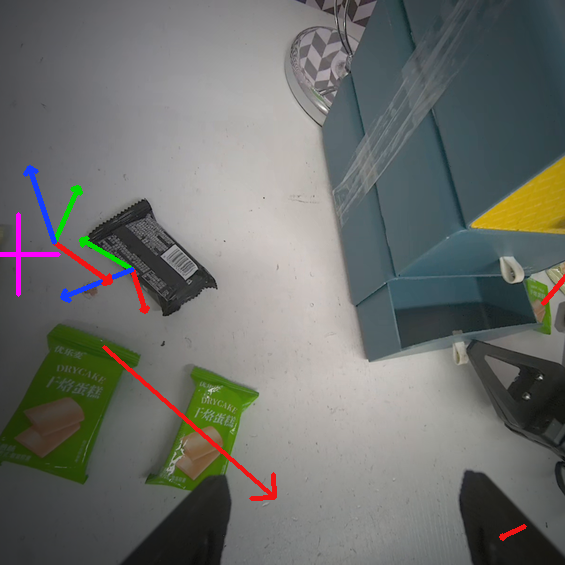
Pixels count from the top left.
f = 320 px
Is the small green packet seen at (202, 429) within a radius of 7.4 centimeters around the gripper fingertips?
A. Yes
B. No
B
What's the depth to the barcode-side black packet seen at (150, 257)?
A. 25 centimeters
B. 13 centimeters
A
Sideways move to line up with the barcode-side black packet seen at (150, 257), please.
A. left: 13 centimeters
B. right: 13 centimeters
A
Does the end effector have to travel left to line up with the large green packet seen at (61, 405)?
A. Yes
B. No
A
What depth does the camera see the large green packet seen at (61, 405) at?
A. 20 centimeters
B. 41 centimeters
A
